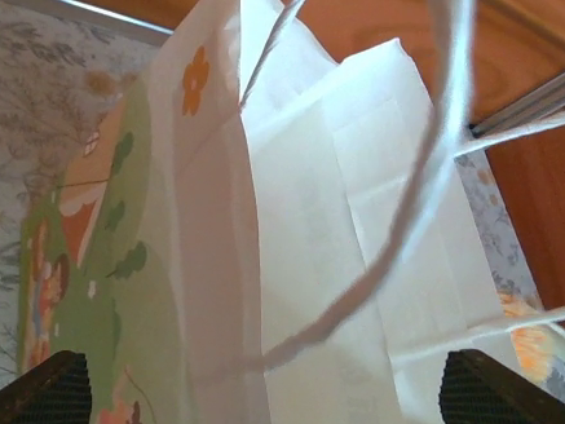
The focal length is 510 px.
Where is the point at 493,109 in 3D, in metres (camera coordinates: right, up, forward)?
(0.358, 0.175, 0.868)

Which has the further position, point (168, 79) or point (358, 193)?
point (358, 193)

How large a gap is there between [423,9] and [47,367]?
0.631 metres

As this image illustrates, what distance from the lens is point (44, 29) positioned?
43.2 centimetres

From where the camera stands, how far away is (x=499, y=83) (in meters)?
0.799

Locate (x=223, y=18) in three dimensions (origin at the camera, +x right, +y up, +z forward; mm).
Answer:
(-21, 67, 171)

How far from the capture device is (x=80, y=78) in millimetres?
435

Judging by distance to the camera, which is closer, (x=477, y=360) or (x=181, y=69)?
(x=477, y=360)

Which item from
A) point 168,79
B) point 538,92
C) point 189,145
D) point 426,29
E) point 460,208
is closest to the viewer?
point 189,145

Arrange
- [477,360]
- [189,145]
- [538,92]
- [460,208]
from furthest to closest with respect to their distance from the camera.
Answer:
[538,92], [460,208], [189,145], [477,360]

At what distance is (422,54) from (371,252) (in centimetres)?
53.0

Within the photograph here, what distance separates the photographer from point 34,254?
12.33 inches

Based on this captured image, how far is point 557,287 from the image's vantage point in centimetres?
79.1

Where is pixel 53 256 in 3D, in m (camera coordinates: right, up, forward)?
(-0.129, -0.025, 0.277)

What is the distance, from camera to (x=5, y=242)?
0.344 metres

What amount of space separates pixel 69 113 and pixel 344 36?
1.180 ft

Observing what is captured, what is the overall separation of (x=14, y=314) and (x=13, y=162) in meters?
0.116

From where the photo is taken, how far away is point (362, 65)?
0.778ft

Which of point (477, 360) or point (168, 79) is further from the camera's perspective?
point (168, 79)

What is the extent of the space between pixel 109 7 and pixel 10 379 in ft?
1.206

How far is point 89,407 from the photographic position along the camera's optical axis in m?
0.096

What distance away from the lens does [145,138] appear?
0.205 meters

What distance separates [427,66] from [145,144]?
1.981ft
